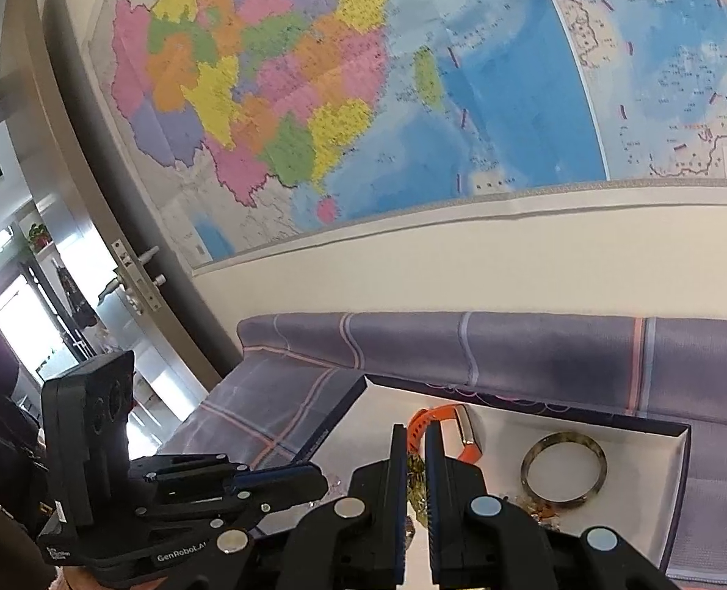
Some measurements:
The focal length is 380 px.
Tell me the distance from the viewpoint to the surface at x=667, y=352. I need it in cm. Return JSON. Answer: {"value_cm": 21.2}
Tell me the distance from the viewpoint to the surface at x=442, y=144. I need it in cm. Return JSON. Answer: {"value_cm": 27.2}
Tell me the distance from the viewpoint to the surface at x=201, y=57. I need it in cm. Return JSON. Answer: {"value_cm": 35.9}
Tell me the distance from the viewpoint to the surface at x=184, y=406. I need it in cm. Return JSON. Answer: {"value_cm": 103.0}
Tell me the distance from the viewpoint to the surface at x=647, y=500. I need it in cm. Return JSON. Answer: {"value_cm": 15.6}
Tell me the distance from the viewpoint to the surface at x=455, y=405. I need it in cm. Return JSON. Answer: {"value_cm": 28.5}
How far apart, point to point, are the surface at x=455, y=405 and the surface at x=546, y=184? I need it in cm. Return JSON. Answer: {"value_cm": 18.6}
